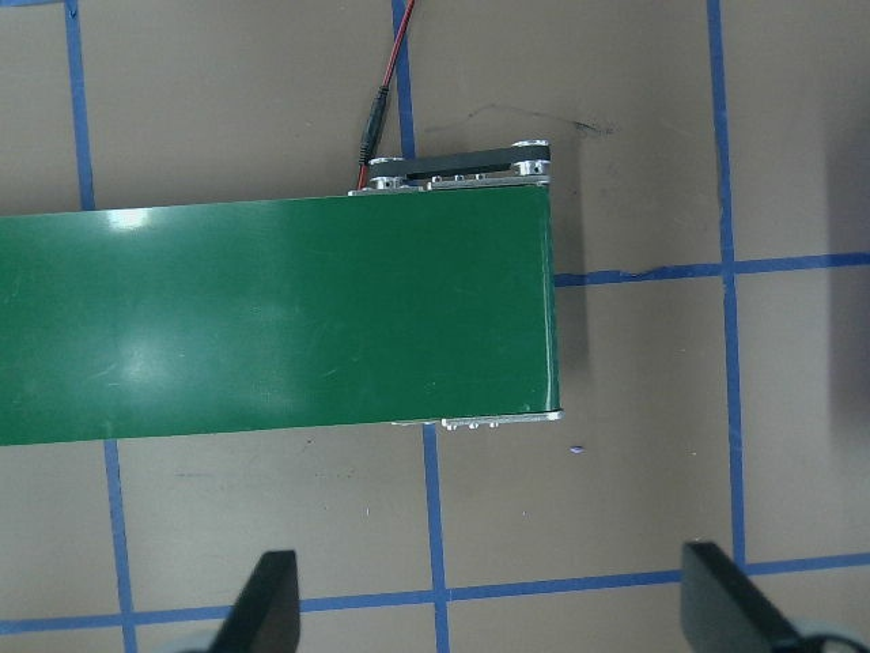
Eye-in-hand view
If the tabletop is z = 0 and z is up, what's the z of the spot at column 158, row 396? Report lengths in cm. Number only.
6.8
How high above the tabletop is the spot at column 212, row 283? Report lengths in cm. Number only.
6.6
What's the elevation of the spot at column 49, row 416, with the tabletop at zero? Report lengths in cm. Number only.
6.8
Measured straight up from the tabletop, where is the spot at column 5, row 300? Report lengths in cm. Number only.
6.7
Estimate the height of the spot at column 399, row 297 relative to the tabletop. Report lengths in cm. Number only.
6.8
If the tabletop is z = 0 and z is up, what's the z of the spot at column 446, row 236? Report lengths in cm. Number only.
6.8
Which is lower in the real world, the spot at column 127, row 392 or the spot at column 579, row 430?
spot at column 579, row 430
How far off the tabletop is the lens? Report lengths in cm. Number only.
47.5
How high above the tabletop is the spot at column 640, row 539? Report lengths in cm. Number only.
0.0
